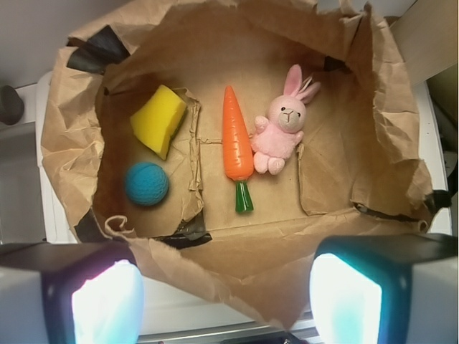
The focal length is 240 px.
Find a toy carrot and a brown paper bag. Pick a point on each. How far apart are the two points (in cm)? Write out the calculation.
Toy carrot: at (237, 140), depth ≈ 22.9 cm
Brown paper bag: at (64, 108), depth ≈ 14.1 cm
Offset in the image plane ≈ 11.3 cm
Depth offset = 22.9 − 14.1 = 8.8 cm
Distance = √(offset in the image plane² + depth offset²) = √(11.3² + 8.8²) = 14.3 cm
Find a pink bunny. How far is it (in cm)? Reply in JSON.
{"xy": [282, 127], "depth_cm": 21.6}
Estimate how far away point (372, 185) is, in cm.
21.9
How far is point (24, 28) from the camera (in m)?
0.191
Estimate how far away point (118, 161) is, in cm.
24.3
